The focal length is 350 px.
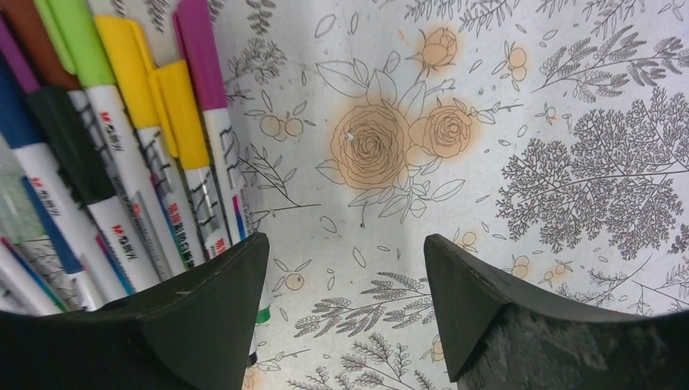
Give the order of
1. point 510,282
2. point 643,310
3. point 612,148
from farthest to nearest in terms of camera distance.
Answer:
point 643,310, point 612,148, point 510,282

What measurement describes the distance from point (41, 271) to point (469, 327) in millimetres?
171

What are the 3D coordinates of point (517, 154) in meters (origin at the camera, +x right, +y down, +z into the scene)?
(0.092, -0.024, 0.191)

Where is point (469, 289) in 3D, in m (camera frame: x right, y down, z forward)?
(0.033, 0.025, 0.095)

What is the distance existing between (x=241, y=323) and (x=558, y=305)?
9.0 cm

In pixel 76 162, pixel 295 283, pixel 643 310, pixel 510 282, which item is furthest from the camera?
pixel 643 310

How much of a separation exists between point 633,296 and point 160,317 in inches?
11.50

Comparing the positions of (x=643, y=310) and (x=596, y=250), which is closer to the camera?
(x=596, y=250)

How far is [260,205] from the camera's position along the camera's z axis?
163mm

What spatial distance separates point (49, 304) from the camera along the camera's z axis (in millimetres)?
144

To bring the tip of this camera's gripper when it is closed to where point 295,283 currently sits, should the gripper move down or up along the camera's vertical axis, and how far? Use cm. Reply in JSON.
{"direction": "down", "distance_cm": 2.4}

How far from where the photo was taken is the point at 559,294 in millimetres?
221

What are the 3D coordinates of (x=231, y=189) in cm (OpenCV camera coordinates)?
(-4.9, -0.4, 15.0)

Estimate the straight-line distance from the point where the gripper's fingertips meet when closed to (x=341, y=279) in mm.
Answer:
40

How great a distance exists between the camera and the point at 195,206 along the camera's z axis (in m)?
0.151

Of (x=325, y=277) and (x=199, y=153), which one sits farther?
(x=325, y=277)

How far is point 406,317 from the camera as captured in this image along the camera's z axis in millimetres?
197

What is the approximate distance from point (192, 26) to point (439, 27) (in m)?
0.108

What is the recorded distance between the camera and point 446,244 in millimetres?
127

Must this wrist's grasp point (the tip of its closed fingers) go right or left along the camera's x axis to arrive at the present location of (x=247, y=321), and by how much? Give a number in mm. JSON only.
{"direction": "left", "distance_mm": 34}

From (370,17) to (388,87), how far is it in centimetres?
3.1

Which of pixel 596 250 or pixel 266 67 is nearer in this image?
pixel 266 67

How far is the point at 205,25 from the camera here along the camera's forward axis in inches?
5.23

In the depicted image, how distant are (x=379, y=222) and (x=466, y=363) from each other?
9.1cm

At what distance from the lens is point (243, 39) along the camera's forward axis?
146 mm

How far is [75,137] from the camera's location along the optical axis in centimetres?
12.3

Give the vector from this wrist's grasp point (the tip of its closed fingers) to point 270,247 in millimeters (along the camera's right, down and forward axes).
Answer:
(-36, 5, 20)
